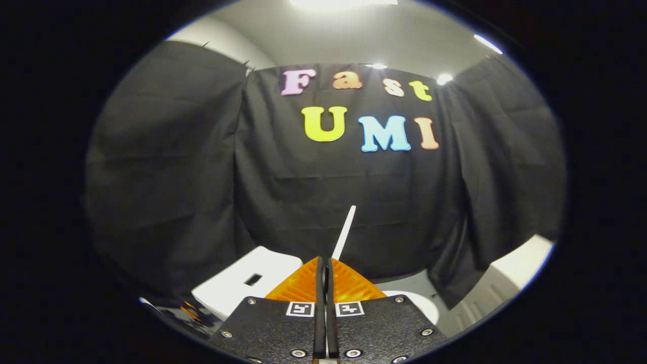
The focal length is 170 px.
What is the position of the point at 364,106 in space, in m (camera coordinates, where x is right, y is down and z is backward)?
(0.280, -0.720, -1.106)

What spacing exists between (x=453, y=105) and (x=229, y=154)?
6.104 feet

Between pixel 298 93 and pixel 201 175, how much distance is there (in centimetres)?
100.3

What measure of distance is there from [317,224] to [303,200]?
21.1 cm

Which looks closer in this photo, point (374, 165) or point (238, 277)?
point (238, 277)

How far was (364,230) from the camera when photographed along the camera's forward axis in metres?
1.099

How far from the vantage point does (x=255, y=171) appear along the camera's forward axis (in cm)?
108.6

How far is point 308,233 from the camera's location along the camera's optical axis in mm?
1115

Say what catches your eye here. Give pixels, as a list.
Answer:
- toilet lid (345, 232)

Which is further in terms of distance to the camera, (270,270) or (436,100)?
(436,100)

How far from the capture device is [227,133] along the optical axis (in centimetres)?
94.9

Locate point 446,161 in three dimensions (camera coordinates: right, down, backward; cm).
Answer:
(91.6, -24.3, -103.1)

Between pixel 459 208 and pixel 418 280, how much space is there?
0.703m

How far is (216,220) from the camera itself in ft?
2.723

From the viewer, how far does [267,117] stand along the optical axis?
108.2cm

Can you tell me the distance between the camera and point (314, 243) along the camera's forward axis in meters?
1.116

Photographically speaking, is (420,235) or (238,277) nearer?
(238,277)

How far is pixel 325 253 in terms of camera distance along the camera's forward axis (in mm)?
1118
